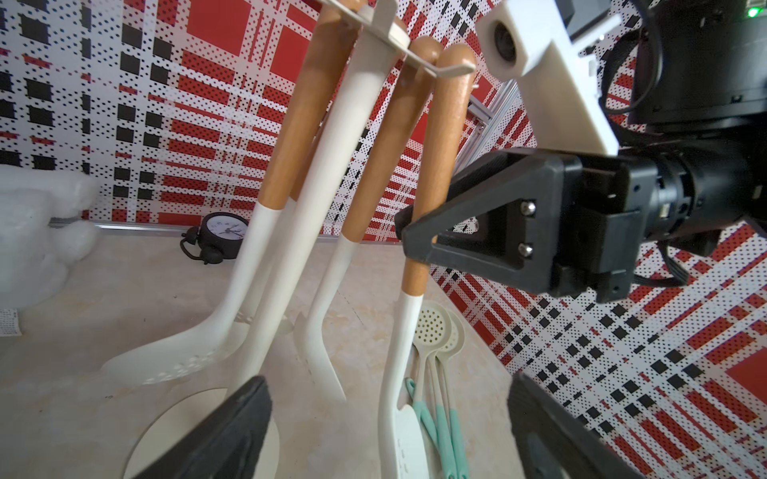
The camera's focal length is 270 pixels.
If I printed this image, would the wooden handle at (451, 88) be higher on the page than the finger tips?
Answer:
Yes.
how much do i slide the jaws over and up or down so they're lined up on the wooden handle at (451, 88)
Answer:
Right by 31 millimeters, up by 89 millimeters.
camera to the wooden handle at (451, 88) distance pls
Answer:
About 130 millimeters.
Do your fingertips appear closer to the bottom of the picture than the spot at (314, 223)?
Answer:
Yes.
